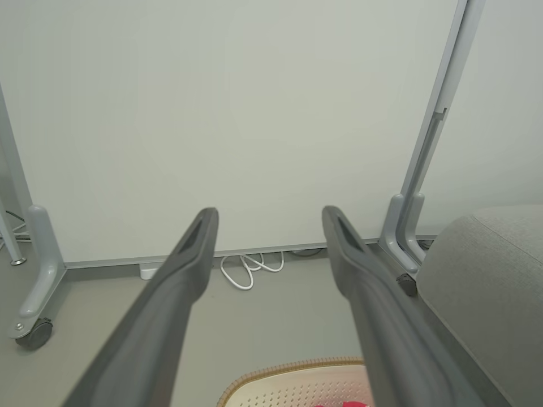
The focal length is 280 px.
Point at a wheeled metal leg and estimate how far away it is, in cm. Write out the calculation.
Position in the image: (28, 321)
Edges: (29, 348), (49, 219)
Size in the image = sqrt((49 - 29)**2 + (348 - 219)**2) = 131 px
True size ~ 27.4 cm
Depth = focal length * true size / size in the image = 280 * 27.4 / 131 = 58.6 cm
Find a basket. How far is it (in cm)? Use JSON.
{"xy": [317, 382], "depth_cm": 44.7}
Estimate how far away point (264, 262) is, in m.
0.870
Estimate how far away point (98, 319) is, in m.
0.634
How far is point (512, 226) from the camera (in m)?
0.498
